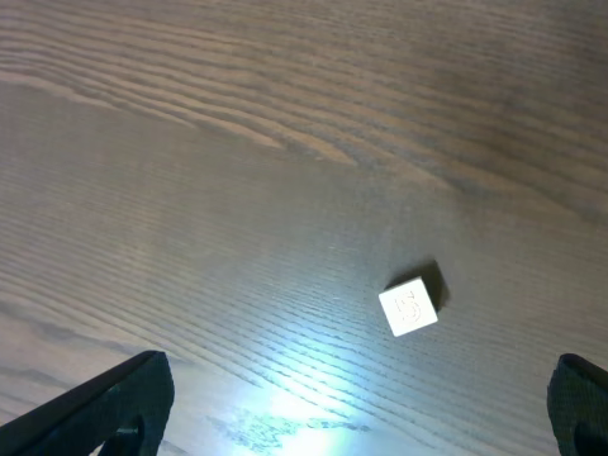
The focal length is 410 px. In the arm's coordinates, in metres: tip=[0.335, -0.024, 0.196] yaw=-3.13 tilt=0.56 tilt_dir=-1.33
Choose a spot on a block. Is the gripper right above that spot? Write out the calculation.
Block: pixel (408, 305)
Going straight down, the gripper lands at: (393, 304)
Error right in the picture: about 0.010 m
Error up in the picture: about 0.000 m
Picture right, in the arm's axes = (cos(yaw), sin(yaw)) = (cos(-3.13), sin(-3.13)) = (-1.000, -0.012)
Picture up, in the arm's axes = (-sin(yaw), cos(yaw)) = (0.012, -1.000)
Move = error right * picture right + error up * picture up = 0.010 * (-1.000, -0.012) + 0.000 * (0.012, -1.000) = (-0.010, 0.000) m
Target = tip + move = (0.335, -0.024) + (-0.010, 0.000) = (0.325, -0.024) m
Distance to move = sqrt((-0.010)^2 + 0.000^2) = 0.010 m
Lined up (within 0.02 m)? 0.010 < 0.02, so yes
